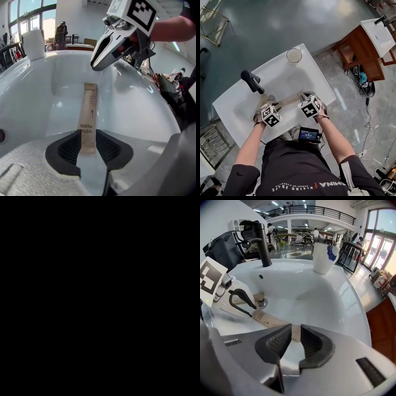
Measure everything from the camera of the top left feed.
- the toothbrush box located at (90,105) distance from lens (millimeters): 177
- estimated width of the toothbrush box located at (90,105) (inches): 1.7
